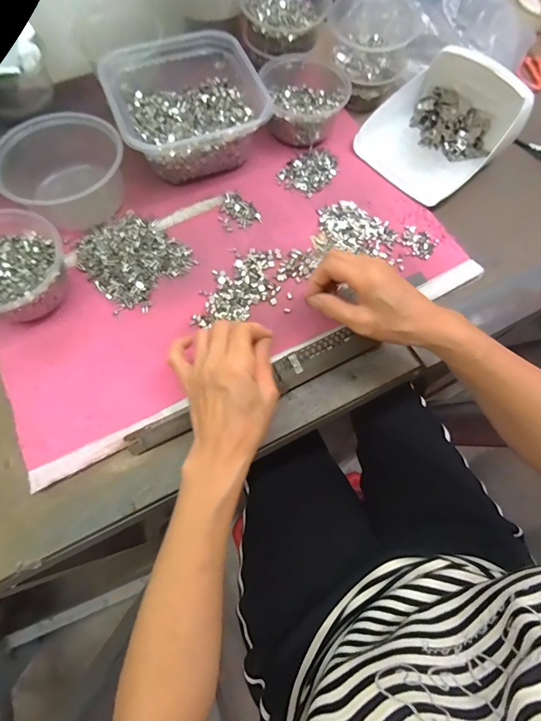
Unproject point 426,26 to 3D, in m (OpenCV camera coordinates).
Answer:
(0.221, -0.473, 0.536)

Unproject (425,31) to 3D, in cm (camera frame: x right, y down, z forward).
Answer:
(22.1, -46.9, 54.0)

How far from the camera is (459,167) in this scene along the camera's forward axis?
0.498 m

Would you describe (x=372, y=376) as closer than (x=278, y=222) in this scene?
Yes

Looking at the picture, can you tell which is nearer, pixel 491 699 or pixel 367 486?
pixel 491 699

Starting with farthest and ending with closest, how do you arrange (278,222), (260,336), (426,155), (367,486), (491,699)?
(367,486) → (426,155) → (278,222) → (260,336) → (491,699)

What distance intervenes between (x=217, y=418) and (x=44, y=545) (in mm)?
205

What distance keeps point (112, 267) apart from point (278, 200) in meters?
0.216

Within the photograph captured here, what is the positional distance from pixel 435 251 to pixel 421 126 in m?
0.209

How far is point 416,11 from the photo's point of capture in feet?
1.737

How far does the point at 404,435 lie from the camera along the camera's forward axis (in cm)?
54.6

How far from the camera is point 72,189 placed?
457 millimetres

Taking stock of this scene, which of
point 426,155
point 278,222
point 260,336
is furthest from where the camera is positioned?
point 426,155

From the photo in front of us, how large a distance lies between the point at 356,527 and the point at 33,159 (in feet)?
2.191

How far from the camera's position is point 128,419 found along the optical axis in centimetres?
37.2

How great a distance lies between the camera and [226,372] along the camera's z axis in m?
0.303

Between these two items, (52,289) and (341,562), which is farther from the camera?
(341,562)

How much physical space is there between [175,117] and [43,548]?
517mm

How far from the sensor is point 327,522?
555 mm

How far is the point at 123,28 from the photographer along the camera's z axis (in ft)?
1.705

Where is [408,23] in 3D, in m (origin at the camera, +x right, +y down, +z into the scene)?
(0.195, -0.479, 0.536)

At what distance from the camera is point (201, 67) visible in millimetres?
494

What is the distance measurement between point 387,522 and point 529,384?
28.8 cm
